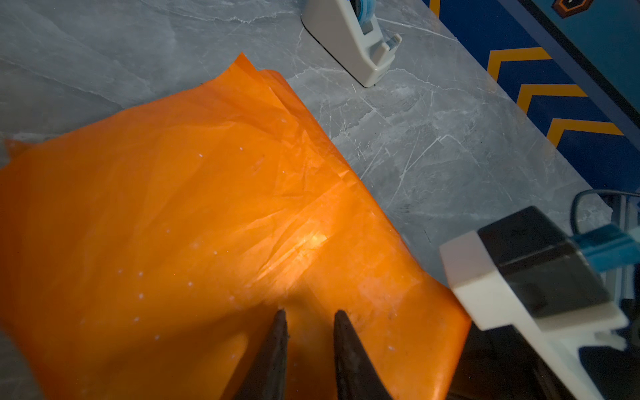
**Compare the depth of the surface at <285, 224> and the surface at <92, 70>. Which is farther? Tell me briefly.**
Looks like the surface at <92, 70>.

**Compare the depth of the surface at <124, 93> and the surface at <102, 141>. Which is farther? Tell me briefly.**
Looks like the surface at <124, 93>.

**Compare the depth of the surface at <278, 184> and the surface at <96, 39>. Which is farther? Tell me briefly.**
Looks like the surface at <96, 39>.

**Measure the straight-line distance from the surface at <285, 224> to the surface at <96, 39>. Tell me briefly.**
It comes to 22.8 centimetres.

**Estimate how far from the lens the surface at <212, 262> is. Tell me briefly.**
9.3 centimetres or so.

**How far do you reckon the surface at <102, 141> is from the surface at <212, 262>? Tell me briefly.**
The distance is about 6.6 centimetres.

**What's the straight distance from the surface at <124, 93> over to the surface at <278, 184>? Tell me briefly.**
Best guess: 16.5 centimetres.

